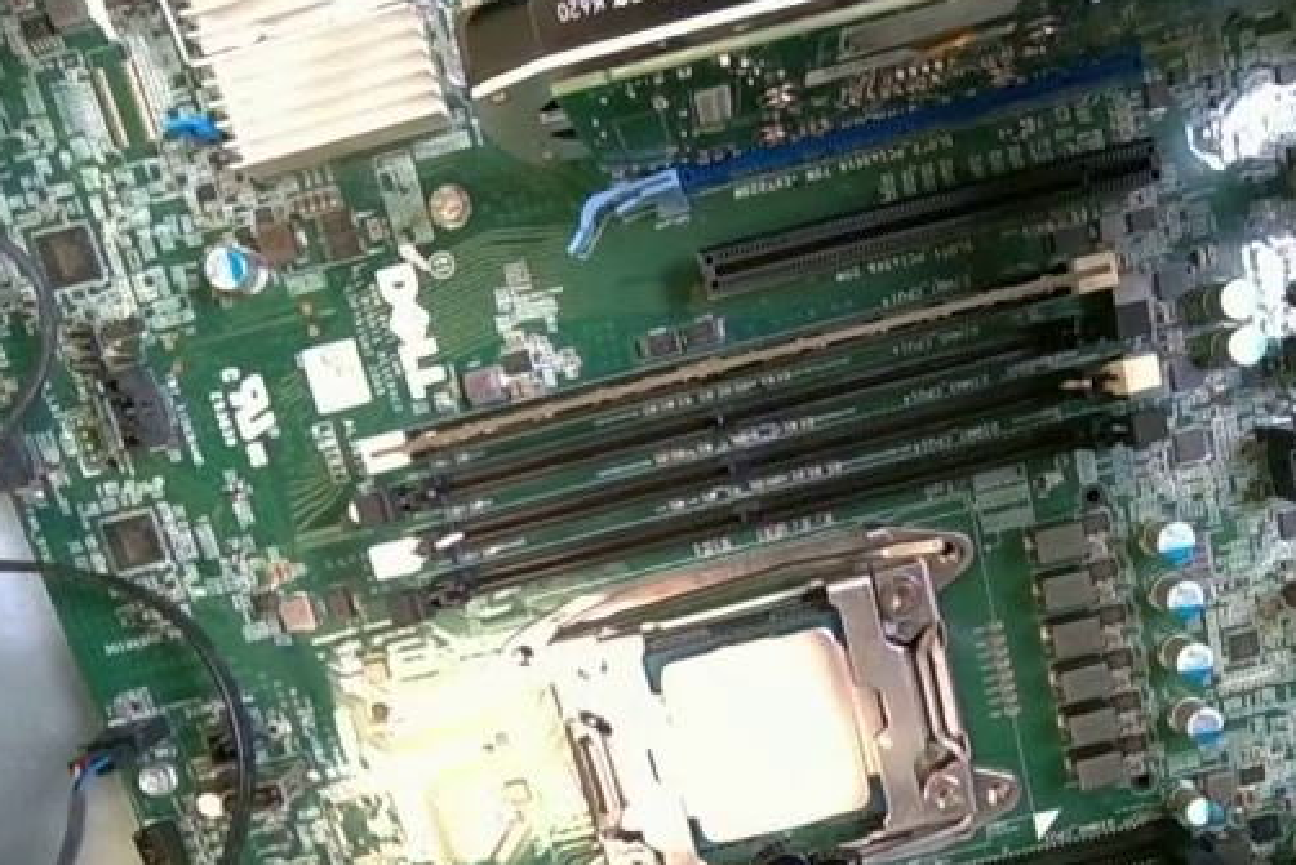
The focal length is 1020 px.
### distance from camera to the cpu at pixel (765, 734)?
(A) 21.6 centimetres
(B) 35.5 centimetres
(A) 21.6 centimetres

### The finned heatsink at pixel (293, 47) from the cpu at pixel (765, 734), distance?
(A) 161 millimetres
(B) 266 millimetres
(A) 161 millimetres

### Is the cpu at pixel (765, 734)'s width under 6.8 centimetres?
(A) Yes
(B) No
(A) Yes

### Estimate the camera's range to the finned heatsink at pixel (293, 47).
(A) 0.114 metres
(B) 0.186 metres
(B) 0.186 metres

